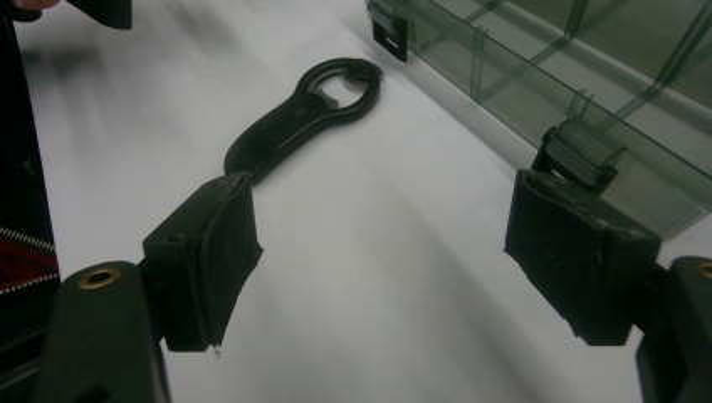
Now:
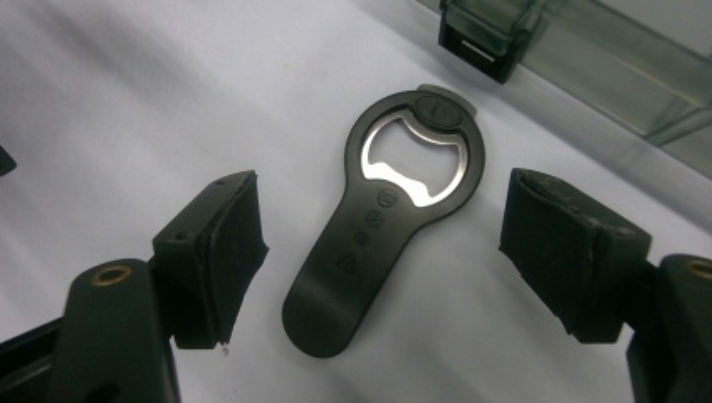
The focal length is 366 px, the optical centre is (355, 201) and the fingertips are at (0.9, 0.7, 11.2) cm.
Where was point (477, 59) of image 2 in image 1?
[392, 48]
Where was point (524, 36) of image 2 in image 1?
[401, 20]
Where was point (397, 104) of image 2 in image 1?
[339, 63]
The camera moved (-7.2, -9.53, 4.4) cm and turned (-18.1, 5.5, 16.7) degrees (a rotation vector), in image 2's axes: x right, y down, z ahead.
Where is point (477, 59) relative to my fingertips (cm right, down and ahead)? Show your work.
Same point in image 1: (392, 48)
Lens distortion: small
Without the rotation = (392, 48) rotated by (18.1, -5.5, -16.7) degrees = (286, -113)
Shift in x = 286 − 477 = -191 px
Pixels from centre = 286 − 355 = -69 px
Depth = (focal length × move right − pixels from centre × move ahead) ÷ shift = (366 × (-7.2) − (-69) × 4.4) ÷ (-191) = (-2635.2 − (-303.6)) ÷ (-191) = -2331.6 ÷ (-191) = 12.2 cm
Right of the camera = (x − centre x) × depth ÷ focal length = (477 − 355) × 12.2 ÷ 366 = 4.1 cm
Down from the camera = (y − centre y) × depth ÷ focal length = (59 − 201) × 12.2 ÷ 366 = -4.7 cm
From the fingertips = (right, down, depth) − fingertips = (4.1, -4.7, 12.2) − (0.9, 0.7, 11.2) = (3.2, -5.4, 1.0) cm
Is that point where the fingertips would close? no
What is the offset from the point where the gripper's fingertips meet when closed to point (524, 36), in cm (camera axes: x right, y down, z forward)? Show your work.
Same point in image 1: (401, 20)
Lens distortion: small
Without the rotation = (401, 20) rotated by (18.1, -5.5, -16.7) degrees = (286, -158)
Shift in x = 286 − 524 = -238 px
Pixels from centre = 286 − 355 = -69 px
Depth = (focal length × move right − pixels from centre × move ahead) ÷ shift = (366 × (-7.2) − (-69) × 4.4) ÷ (-238) = (-2635.2 − (-303.6)) ÷ (-238) = -2331.6 ÷ (-238) = 9.8 cm
Right of the camera = (x − centre x) × depth ÷ focal length = (524 − 355) × 9.8 ÷ 366 = 4.5 cm
Down from the camera = (y − centre y) × depth ÷ focal length = (36 − 201) × 9.8 ÷ 366 = -4.4 cm
From the fingertips = (right, down, depth) − fingertips = (4.5, -4.4, 9.8) − (0.9, 0.7, 11.2) = (3.6, -5.1, -1.4) cm
Is that point where the fingertips would close? no
